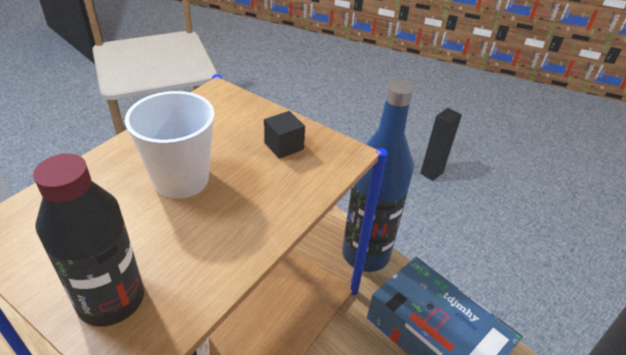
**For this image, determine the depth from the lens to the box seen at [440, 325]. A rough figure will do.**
0.61 meters

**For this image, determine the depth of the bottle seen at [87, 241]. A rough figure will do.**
0.30 meters

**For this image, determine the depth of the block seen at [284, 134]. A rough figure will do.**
0.49 meters

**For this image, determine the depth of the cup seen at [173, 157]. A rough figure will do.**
0.41 meters

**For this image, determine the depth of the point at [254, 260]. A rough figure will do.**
0.41 meters

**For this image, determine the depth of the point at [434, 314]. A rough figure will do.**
0.62 meters

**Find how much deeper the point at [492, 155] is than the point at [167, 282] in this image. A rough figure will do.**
1.93 meters

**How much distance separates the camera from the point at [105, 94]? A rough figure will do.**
1.72 meters

